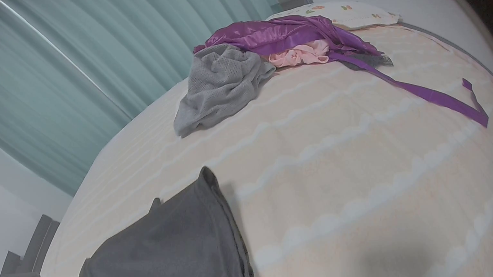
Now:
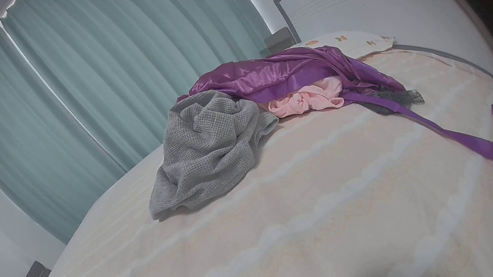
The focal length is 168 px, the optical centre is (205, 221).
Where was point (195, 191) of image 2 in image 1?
[213, 110]
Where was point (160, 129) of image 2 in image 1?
[168, 77]
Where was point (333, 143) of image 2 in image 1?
[310, 84]
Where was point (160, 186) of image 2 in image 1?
[184, 110]
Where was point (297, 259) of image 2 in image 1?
[275, 136]
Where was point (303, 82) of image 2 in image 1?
[298, 42]
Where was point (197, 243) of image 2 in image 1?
[214, 141]
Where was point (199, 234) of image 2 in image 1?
[215, 136]
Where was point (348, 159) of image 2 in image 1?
[315, 92]
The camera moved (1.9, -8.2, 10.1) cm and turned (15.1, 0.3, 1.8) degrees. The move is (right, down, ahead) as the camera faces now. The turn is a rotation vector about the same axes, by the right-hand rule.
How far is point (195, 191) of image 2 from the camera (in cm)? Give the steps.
Same point in image 1: (213, 110)
Lens distortion: too large to triangulate
Depth by eye ~ 19.3 cm
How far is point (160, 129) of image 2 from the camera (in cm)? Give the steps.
Same point in image 1: (168, 77)
Lens distortion: too large to triangulate
Depth by eye ~ 125.2 cm
